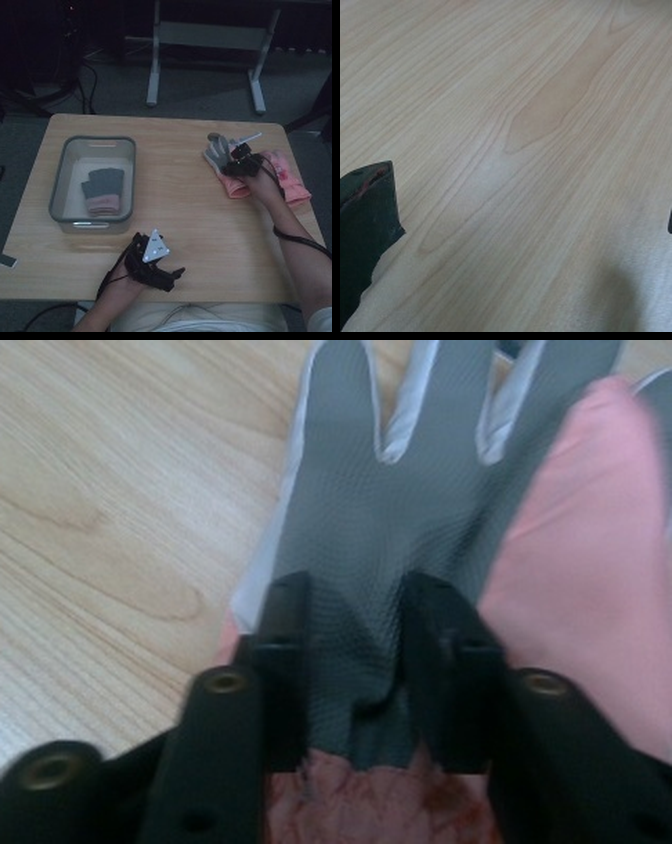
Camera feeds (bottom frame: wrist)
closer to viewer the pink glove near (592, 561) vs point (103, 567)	The pink glove near (592, 561)
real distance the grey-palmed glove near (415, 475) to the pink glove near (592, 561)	4.4 cm
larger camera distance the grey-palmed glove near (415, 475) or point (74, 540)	Point (74, 540)
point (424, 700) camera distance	8.5 cm
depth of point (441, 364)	12.0 cm
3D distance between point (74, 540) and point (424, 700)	11.0 cm
